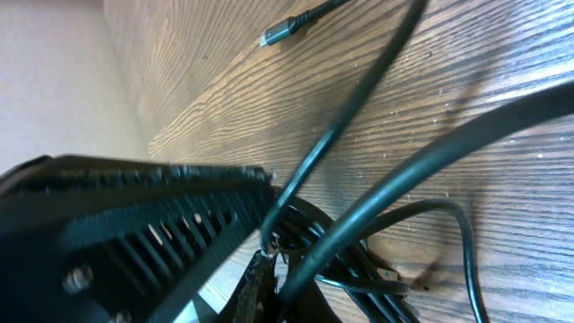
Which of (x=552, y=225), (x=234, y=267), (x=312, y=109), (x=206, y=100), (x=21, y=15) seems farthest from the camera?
(x=21, y=15)

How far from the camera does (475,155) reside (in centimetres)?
13.0

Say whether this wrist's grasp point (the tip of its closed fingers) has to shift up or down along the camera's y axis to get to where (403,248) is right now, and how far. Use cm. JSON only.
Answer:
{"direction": "down", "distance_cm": 1.9}

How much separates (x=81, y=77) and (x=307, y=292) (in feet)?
2.931

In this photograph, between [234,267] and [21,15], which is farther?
[21,15]

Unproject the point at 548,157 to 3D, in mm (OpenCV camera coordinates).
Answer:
(100, -1, 109)

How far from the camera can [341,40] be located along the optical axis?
171mm

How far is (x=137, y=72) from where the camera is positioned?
63.4cm

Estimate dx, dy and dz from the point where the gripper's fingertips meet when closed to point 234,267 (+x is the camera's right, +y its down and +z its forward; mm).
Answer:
(-79, 137, 367)

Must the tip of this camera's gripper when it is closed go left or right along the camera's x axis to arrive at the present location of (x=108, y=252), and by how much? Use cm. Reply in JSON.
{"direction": "left", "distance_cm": 5.0}

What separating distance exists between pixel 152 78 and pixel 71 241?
541mm

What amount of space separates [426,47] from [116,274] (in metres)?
0.152

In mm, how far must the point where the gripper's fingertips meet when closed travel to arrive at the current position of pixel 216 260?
23

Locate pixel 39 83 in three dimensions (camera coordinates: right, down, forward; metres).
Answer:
(-0.591, -0.183, 0.696)

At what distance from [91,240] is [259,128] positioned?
20.6 cm

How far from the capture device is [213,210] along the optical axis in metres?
0.094

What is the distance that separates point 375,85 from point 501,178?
0.246 feet

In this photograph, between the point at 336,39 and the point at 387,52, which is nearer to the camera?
the point at 387,52

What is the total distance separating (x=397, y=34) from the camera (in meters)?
0.143

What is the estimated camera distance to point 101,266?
0.082m

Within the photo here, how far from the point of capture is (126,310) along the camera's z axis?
8.9cm

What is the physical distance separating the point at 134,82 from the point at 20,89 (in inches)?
10.31

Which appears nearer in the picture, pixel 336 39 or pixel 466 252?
pixel 466 252

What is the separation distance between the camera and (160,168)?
0.329ft

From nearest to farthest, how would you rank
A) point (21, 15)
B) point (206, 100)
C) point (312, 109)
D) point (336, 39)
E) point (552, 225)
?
point (552, 225) < point (336, 39) < point (312, 109) < point (206, 100) < point (21, 15)

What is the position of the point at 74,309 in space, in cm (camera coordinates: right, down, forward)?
(-5.8, 4.1, 7.9)

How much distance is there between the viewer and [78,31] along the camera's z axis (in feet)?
2.438
